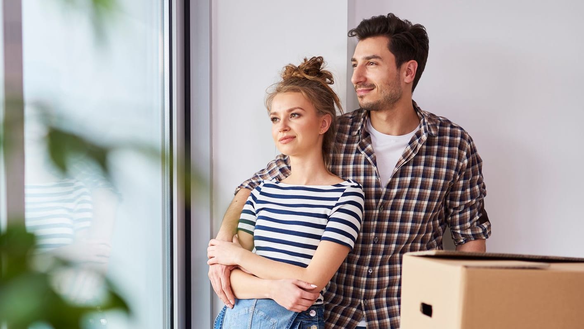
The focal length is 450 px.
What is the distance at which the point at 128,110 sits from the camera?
1.73ft

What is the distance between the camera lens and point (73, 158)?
0.76 ft

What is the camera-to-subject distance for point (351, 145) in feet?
5.03

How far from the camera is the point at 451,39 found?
1.76 m

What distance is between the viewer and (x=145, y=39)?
1.39 m

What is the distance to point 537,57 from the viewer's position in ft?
5.55

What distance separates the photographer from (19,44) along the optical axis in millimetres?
368

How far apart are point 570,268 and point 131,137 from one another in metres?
0.62

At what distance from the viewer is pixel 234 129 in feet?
5.63

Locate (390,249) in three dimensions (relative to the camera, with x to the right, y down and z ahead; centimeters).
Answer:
(32, 28, 146)

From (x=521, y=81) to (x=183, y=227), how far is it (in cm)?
141

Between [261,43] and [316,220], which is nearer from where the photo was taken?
[316,220]

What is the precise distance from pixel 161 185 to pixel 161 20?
58 cm

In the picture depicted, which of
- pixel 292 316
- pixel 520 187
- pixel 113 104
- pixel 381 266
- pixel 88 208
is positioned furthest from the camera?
pixel 520 187

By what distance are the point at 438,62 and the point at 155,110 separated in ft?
3.61

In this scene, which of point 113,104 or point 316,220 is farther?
point 316,220

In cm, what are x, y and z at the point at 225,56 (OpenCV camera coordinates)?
(-25, -41, 171)

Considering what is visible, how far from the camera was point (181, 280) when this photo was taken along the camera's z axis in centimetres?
171

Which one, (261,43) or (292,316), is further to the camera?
(261,43)

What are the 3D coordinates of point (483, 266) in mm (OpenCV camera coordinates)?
(245, 130, 571)

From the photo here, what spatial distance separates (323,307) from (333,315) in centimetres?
5

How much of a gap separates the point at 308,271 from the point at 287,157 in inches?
19.2

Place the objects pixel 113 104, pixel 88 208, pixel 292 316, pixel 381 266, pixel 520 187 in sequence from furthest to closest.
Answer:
pixel 520 187, pixel 381 266, pixel 292 316, pixel 113 104, pixel 88 208
